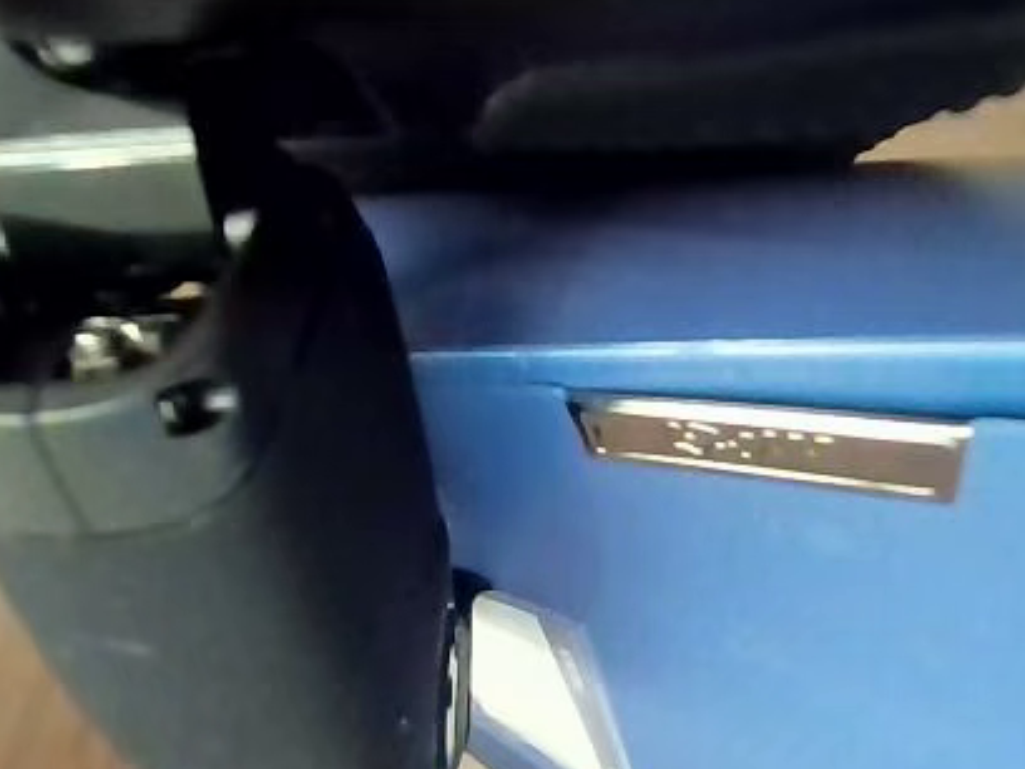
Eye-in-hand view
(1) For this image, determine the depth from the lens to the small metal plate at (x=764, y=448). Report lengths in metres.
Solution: 0.064
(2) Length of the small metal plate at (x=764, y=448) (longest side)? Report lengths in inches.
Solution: 1.3
